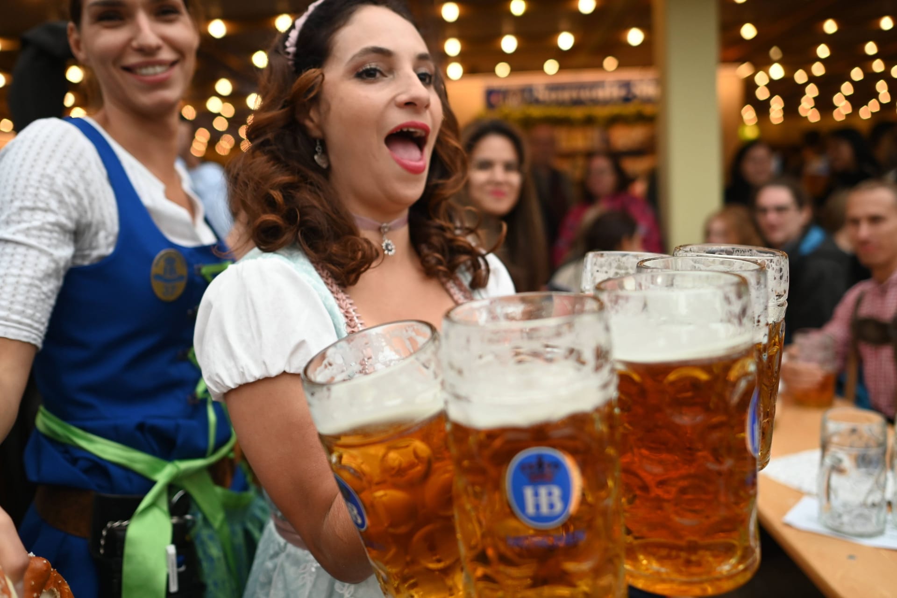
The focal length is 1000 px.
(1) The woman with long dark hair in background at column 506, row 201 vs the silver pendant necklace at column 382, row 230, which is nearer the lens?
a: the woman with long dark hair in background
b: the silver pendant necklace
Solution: b: the silver pendant necklace
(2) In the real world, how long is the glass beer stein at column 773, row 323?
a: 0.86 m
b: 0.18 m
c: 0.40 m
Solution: b: 0.18 m
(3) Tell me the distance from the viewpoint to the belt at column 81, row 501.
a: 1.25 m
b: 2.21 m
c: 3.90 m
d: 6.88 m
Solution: a: 1.25 m
